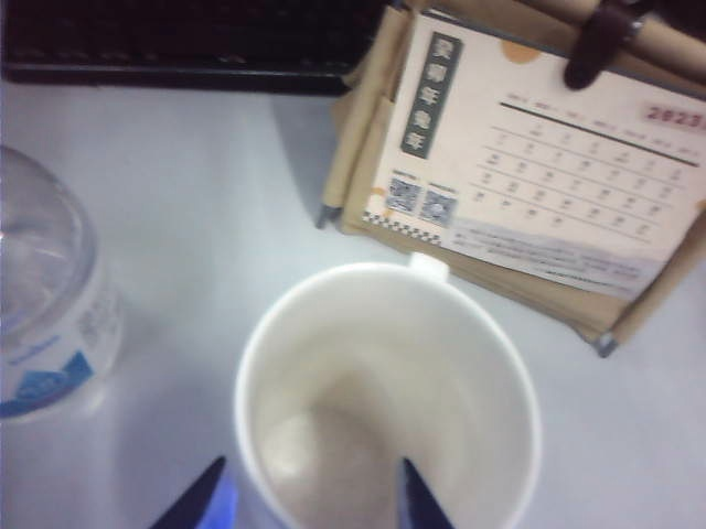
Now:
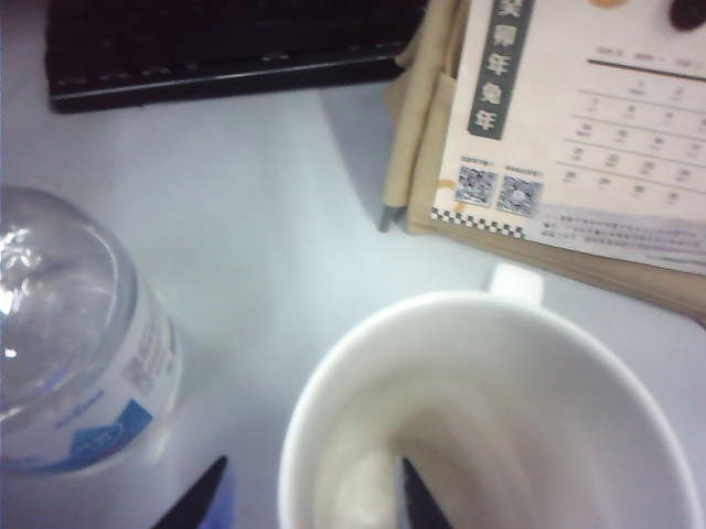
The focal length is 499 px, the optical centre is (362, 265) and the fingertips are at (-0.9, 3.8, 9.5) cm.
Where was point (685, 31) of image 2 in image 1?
[575, 90]
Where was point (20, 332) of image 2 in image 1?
out of view
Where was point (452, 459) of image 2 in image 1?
[365, 422]
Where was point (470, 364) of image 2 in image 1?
[387, 328]
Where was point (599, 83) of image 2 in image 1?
[507, 122]
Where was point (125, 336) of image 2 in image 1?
[83, 289]
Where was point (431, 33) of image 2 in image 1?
[377, 61]
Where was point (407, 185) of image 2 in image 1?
[345, 189]
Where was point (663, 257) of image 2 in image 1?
[548, 270]
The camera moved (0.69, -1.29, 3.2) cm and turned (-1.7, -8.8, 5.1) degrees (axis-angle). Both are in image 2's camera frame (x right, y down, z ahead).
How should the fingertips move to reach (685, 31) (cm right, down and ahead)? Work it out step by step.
In image 1: (575, 90)
Lens distortion: small, but the point shifts too little to triangulate reliably
Depth ≈ 19.0 cm
Right of the camera = (x − centre x) × depth ÷ focal length = (685 − 362) × 19.0 ÷ 499 = 12.3 cm
Down from the camera = (y − centre y) × depth ÷ focal length = (31 − 265) × 19.0 ÷ 499 = -8.9 cm
Offset = (right, down, depth) − fingertips = (12.3, -8.9, 19.0) − (-0.9, 3.8, 9.5) = (13.2, -12.7, 9.5) cm
Between the fingers? no
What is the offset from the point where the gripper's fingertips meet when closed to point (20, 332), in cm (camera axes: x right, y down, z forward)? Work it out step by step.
In image 1: out of view, so can't triangulate
Depth ≈ 14.6 cm
Right of the camera = (x − centre x) × depth ÷ focal length = (20 − 362) × 14.6 ÷ 499 = -10.0 cm
Down from the camera = (y − centre y) × depth ÷ focal length = (332 − 265) × 14.6 ÷ 499 = 2.0 cm
Offset = (right, down, depth) − fingertips = (-10.0, 2.0, 14.6) − (-0.9, 3.8, 9.5) = (-9.1, -1.8, 5.1) cm
Between the fingers? no
